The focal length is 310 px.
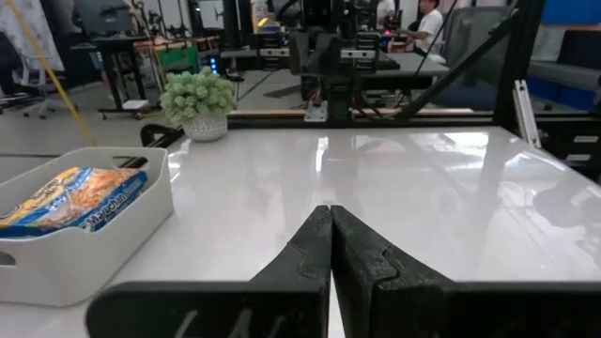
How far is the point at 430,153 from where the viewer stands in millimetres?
549

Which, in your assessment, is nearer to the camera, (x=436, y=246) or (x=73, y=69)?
(x=436, y=246)

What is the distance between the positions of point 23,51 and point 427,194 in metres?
5.326

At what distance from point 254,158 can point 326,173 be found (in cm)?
14.6

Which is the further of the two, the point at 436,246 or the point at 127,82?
the point at 127,82

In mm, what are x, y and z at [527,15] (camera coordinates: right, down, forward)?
(427, -297, 573)

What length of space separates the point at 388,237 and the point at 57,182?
0.381 m

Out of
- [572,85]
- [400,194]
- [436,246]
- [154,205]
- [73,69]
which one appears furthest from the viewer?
[73,69]

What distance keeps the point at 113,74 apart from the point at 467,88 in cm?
397.4

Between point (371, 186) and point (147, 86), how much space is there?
4987 mm

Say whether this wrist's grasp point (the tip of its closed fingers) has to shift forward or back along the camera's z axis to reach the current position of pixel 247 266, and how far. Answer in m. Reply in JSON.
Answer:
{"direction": "forward", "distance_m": 0.202}

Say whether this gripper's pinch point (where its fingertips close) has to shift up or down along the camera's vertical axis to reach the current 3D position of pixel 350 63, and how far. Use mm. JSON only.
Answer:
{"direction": "up", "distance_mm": 176}

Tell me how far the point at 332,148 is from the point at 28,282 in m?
0.461

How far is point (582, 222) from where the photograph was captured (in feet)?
1.154

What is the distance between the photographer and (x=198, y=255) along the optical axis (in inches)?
12.93

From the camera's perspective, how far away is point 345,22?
447 millimetres

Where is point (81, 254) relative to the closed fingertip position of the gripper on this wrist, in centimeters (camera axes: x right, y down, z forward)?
(-20.2, 5.3, 15.1)

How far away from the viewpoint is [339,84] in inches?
26.96

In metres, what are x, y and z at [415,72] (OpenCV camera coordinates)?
(0.374, -0.328, 1.005)

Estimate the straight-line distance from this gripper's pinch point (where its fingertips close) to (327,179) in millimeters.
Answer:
367

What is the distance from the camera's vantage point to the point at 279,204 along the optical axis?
0.418 m

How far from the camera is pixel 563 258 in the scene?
11.82 inches

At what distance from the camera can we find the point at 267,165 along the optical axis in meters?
0.531

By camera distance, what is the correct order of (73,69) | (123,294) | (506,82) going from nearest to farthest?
(123,294)
(506,82)
(73,69)

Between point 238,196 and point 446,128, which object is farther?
point 446,128

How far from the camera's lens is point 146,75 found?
455.3cm

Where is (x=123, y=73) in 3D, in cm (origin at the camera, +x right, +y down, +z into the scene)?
(-238.3, -130.3, 400.6)
